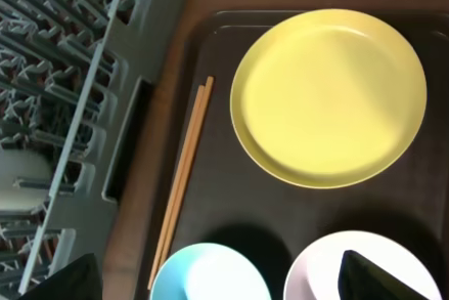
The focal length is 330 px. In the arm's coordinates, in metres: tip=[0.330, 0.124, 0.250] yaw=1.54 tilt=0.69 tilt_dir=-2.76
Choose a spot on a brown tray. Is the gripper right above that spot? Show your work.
Brown tray: pixel (259, 215)
Spot straight below the gripper: (295, 241)
Error right in the image ≈ -0.036 m
Error up in the image ≈ 0.026 m
Image right, in the arm's axes = (cos(yaw), sin(yaw)) = (cos(1.54), sin(1.54)) = (0.031, 1.000)
Image up, in the arm's axes = (-sin(yaw), cos(yaw)) = (-1.000, 0.031)
Move = error right × image right + error up × image up = -0.036 × (0.031, 1.000) + 0.026 × (-1.000, 0.031) = (-0.027, -0.035) m
New position = tip + move = (0.330, 0.124) + (-0.027, -0.035) = (0.303, 0.089) m
Distance to move = √((-0.027)² + (-0.035)²) = 0.044 m
Lined up (within 0.02 m)? 0.044 ≥ 0.02, so no
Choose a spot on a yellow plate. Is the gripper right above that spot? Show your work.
Yellow plate: pixel (329, 89)
Spot straight below the gripper: (295, 241)
Error right in the image ≈ 0.042 m
Error up in the image ≈ 0.154 m
Image right, in the arm's axes = (cos(yaw), sin(yaw)) = (cos(1.54), sin(1.54)) = (0.031, 1.000)
Image up, in the arm's axes = (-sin(yaw), cos(yaw)) = (-1.000, 0.031)
Move = error right × image right + error up × image up = 0.042 × (0.031, 1.000) + 0.154 × (-1.000, 0.031) = (-0.153, 0.047) m
New position = tip + move = (0.330, 0.124) + (-0.153, 0.047) = (0.177, 0.171) m
Distance to move = √((-0.153)² + 0.047²) = 0.160 m
Lined up (within 0.02 m)? 0.160 ≥ 0.02, so no
